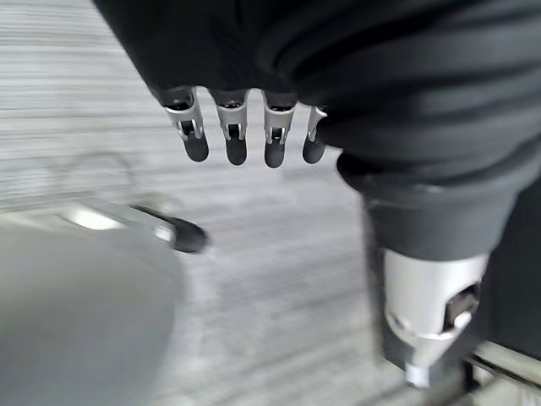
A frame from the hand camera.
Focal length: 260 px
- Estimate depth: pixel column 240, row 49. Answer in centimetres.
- About 7.2 cm
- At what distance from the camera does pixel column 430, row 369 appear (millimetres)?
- About 665 mm
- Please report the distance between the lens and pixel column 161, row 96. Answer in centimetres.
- About 12.1 cm
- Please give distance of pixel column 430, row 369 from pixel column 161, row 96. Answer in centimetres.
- About 82.5 cm
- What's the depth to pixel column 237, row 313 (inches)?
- About 24.7 in
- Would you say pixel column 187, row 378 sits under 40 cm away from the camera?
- No
